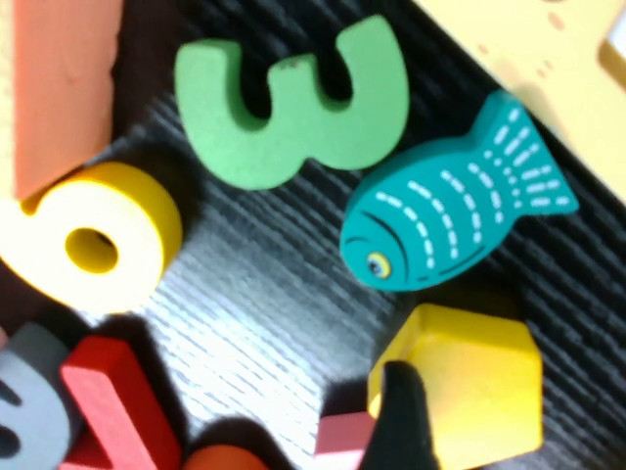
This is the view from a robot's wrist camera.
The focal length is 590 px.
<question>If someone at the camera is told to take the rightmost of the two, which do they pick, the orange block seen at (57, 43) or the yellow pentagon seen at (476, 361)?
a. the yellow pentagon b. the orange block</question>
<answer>a.</answer>
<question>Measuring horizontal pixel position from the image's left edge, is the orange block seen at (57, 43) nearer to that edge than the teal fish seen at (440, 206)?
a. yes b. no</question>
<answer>a.</answer>
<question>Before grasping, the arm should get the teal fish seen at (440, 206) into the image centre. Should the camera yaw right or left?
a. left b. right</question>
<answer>b.</answer>
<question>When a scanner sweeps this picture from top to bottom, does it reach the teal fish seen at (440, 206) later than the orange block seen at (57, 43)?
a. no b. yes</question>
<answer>b.</answer>
